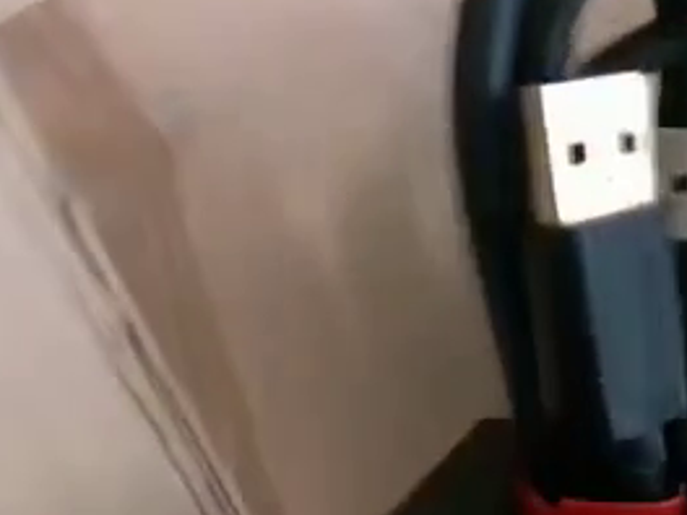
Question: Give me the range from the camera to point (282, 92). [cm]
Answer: 10.3

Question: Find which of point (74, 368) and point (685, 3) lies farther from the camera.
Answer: point (74, 368)

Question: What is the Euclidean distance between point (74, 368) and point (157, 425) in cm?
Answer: 1.2

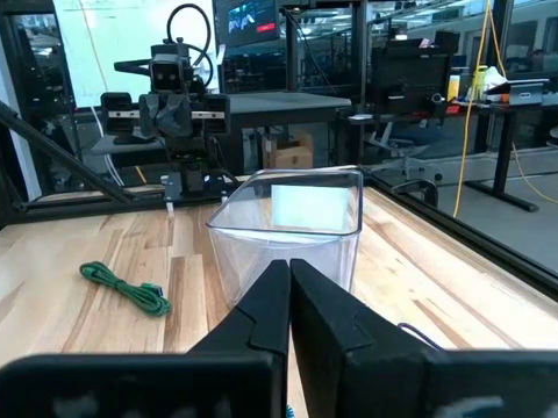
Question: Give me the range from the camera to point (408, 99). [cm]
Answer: 234.0

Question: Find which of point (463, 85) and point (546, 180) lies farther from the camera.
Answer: point (546, 180)

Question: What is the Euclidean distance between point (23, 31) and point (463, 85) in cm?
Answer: 349.5

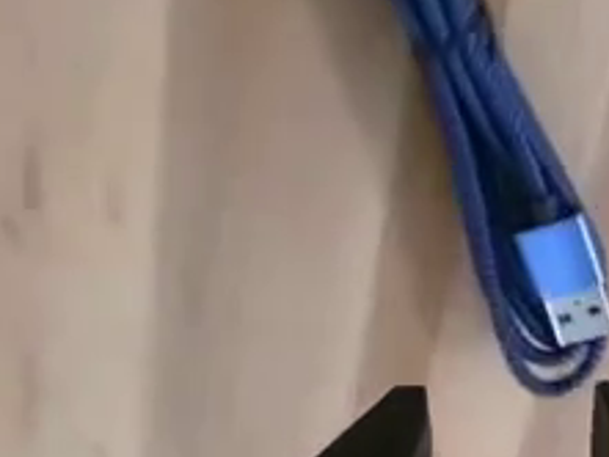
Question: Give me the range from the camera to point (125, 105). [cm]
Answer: 15.9

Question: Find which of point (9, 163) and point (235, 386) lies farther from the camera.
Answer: point (235, 386)

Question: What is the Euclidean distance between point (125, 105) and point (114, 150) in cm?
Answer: 0.8

